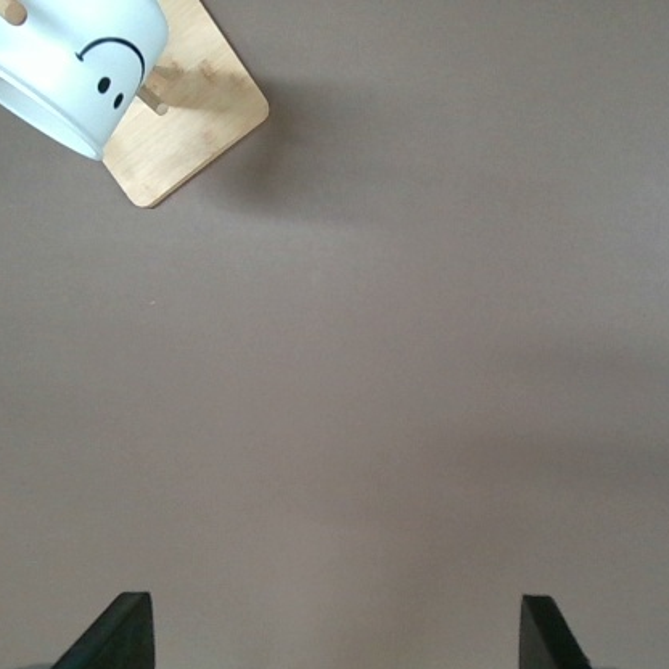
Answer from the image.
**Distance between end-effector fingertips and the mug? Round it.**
I'd put it at 0.31 metres.

